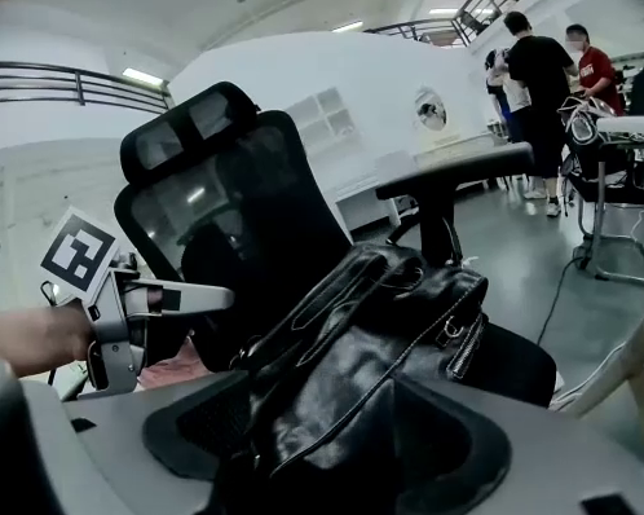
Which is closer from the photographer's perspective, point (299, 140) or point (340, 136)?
point (299, 140)

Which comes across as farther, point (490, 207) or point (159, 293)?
point (490, 207)

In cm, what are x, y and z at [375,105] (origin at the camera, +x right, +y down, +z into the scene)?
(62.7, -181.1, 198.8)

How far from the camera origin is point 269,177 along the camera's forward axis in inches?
17.51

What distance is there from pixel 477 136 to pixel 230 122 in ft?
9.854

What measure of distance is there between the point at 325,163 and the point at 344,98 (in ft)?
2.717

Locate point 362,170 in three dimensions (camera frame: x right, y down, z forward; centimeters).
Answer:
(47.4, -102.9, 219.1)

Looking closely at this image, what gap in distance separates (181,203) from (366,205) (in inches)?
84.71

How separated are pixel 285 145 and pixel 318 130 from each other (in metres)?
2.041

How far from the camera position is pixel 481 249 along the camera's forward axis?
118.8 centimetres

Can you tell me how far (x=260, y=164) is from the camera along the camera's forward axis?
444 mm

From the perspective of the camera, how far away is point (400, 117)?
201.1cm

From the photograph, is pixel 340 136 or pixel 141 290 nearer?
pixel 141 290

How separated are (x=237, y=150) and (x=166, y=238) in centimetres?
27.2

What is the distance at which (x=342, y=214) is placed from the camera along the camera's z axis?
2.334 meters

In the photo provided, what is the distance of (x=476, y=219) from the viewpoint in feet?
5.258

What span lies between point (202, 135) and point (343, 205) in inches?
78.11

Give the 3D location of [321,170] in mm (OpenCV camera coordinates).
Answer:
(-7, -1034, 2227)

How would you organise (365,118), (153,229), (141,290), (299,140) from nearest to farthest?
(141,290) → (153,229) → (299,140) → (365,118)

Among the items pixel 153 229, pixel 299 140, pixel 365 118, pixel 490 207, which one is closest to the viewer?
pixel 153 229

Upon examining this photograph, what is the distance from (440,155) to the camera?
1.982 metres

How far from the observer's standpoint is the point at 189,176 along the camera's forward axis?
0.415 m

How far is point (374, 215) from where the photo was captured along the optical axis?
7.737 feet
